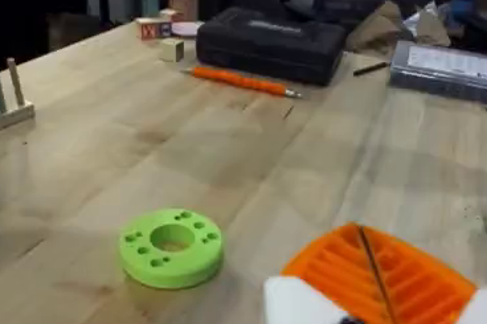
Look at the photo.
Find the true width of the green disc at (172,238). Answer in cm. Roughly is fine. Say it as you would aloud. Eight centimetres.
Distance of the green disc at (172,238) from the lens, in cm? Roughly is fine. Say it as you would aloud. Forty-three centimetres.
